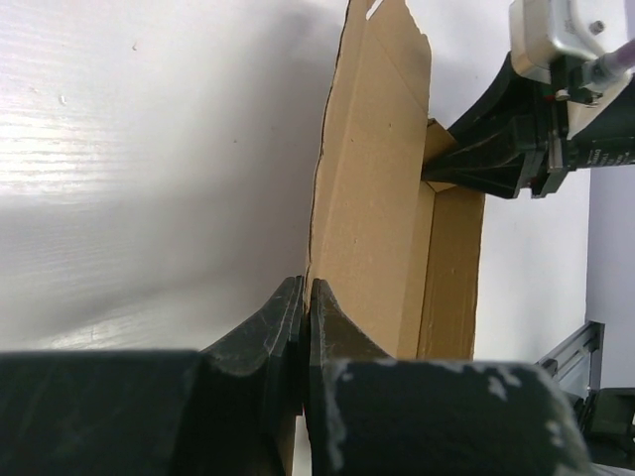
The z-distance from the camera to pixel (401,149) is 23.7 cm.
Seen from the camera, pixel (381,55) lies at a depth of 21.9 cm.
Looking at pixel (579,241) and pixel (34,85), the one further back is pixel (579,241).
